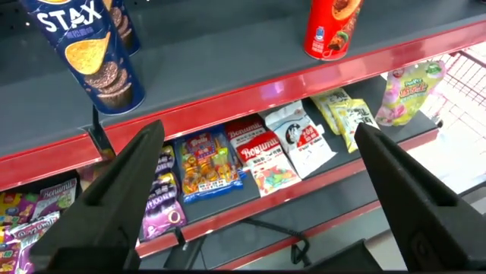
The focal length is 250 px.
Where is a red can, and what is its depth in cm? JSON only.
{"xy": [332, 17], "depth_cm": 31.5}
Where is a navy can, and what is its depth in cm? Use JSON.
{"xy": [74, 22], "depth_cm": 22.7}
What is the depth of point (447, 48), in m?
0.413
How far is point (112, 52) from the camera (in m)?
0.264
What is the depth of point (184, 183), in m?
0.670
